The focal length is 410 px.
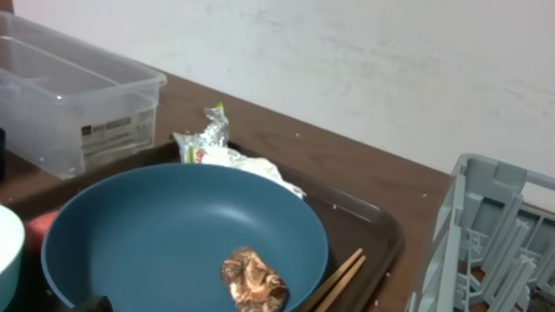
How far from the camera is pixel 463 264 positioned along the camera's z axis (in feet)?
1.27

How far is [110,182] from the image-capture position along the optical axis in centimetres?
35.2

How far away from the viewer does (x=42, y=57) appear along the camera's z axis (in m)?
0.59

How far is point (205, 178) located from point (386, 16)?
1.161 ft

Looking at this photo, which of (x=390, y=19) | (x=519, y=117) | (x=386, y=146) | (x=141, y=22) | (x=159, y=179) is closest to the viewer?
(x=159, y=179)

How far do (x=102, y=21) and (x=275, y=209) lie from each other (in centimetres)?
66.0

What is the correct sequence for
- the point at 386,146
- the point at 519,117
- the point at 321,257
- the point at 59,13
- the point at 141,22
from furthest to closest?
1. the point at 59,13
2. the point at 141,22
3. the point at 386,146
4. the point at 519,117
5. the point at 321,257

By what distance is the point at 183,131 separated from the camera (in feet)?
1.91

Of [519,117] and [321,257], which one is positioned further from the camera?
[519,117]

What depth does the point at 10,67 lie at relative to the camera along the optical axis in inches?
24.45

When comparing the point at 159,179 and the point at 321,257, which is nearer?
the point at 321,257

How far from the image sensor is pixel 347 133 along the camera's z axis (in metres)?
0.65

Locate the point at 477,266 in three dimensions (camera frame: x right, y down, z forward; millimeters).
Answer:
(203, 112, 385)

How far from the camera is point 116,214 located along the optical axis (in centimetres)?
35.2

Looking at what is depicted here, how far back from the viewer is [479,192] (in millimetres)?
409

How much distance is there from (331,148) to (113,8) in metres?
0.52

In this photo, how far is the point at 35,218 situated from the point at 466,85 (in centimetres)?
52.1

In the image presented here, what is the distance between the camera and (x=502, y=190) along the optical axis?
401mm

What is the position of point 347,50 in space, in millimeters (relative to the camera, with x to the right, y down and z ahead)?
(107, -158, 609)

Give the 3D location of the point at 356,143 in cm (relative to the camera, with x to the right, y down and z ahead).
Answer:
(12.7, -1.9, 63.5)

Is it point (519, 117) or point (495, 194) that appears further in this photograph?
point (519, 117)

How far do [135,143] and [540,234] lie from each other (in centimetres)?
44.9

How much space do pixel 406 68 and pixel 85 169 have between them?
42.9cm
